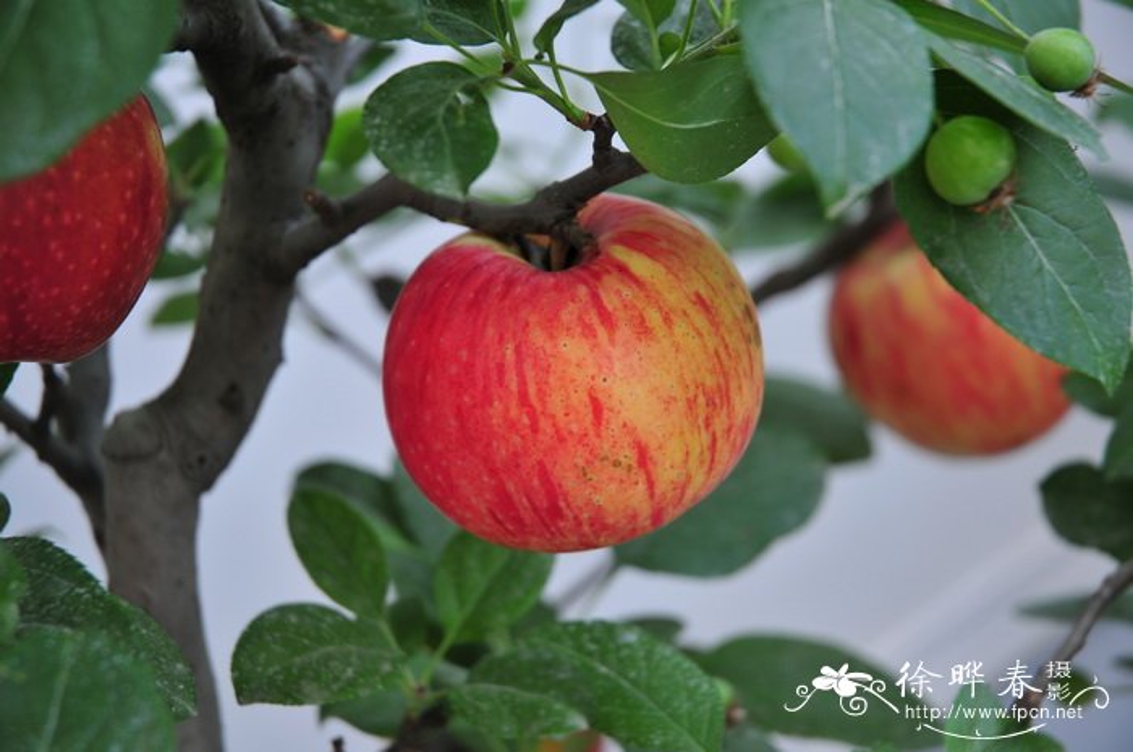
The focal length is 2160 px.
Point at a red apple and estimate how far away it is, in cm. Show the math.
Position in the image: (575, 380)
Edges: (394, 432), (756, 325)
Size in the image = √((756 - 394)² + (432 - 325)²) = 377 px
True size ≈ 7.6 cm
Depth = focal length × true size / size in the image = 2160 × 7.6 / 377 = 43.5 cm
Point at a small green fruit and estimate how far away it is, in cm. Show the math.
Position in the image: (968, 159)
Edges: (934, 190), (1005, 128)
Size in the image = √((1005 - 934)² + (190 - 128)²) = 94 px
True size ≈ 1.7 cm
Depth = focal length × true size / size in the image = 2160 × 1.7 / 94 = 39.1 cm
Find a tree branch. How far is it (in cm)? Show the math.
Position in the image: (454, 211)
Edges: (288, 233), (641, 172)
Size in the image = √((641 - 288)² + (233 - 172)²) = 358 px
True size ≈ 7.4 cm
Depth = focal length × true size / size in the image = 2160 × 7.4 / 358 = 44.6 cm
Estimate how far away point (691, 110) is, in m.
0.397
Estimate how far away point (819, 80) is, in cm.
35.2
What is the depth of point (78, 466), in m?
0.535
